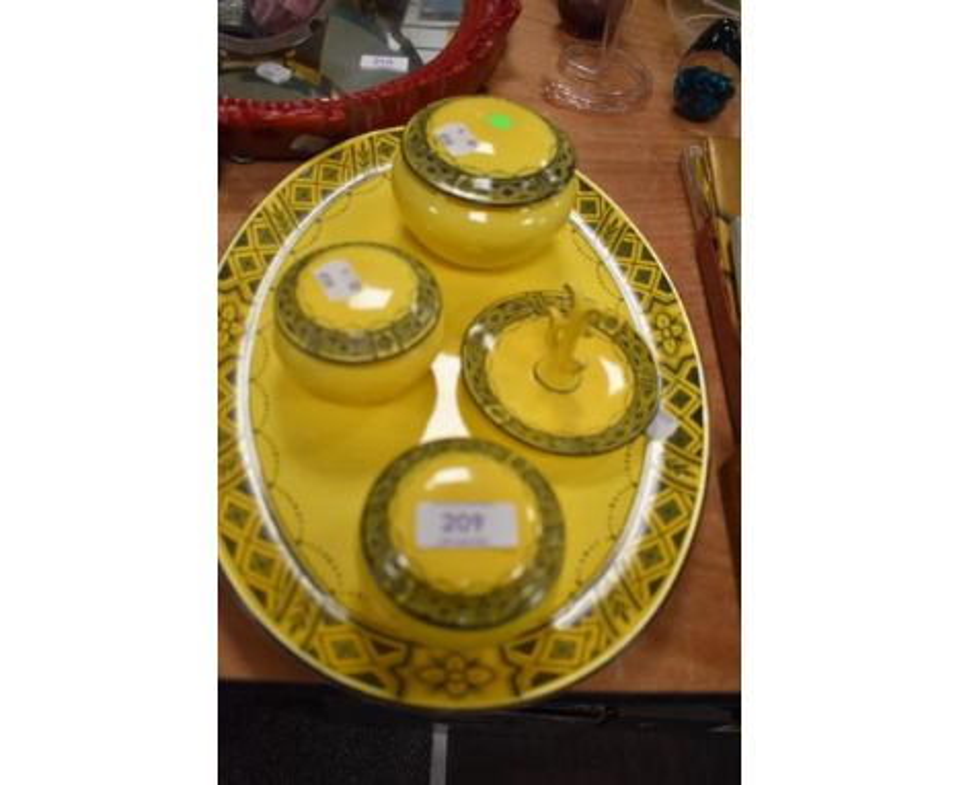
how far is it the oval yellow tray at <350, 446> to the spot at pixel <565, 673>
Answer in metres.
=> Looks like 0.143 metres.
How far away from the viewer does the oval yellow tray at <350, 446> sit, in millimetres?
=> About 495 millimetres from the camera.
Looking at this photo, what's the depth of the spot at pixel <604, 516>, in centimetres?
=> 49.4 centimetres.
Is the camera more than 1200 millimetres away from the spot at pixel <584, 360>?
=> no
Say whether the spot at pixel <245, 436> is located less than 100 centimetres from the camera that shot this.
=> yes
